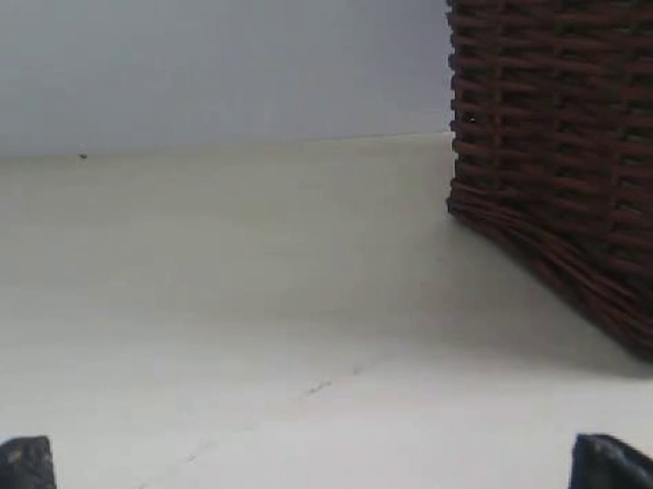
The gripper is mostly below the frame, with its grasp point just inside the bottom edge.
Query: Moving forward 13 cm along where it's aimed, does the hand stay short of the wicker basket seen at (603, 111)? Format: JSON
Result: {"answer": true}
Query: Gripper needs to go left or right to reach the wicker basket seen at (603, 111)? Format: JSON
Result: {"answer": "right"}
